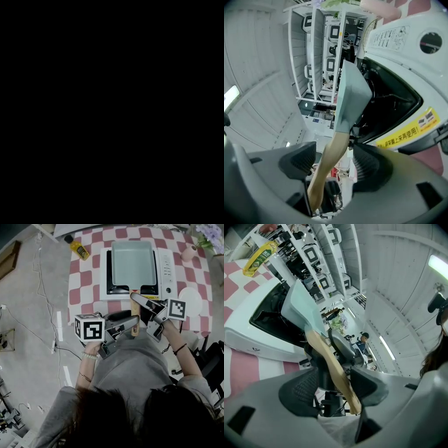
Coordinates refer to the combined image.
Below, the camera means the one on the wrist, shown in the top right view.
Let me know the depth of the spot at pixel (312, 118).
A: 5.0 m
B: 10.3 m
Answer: A: 5.0 m
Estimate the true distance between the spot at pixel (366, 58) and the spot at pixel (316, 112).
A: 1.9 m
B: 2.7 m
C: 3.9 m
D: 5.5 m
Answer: D: 5.5 m
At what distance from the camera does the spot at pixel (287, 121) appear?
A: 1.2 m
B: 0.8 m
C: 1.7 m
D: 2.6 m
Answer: D: 2.6 m
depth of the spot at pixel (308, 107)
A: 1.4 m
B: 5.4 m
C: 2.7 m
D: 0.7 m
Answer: B: 5.4 m
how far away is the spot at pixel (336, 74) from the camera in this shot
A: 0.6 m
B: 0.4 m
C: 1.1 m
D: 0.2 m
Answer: C: 1.1 m
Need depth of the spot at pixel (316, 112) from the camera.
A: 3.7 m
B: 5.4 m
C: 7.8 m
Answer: B: 5.4 m
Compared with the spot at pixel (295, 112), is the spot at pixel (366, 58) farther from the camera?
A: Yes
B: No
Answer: B: No
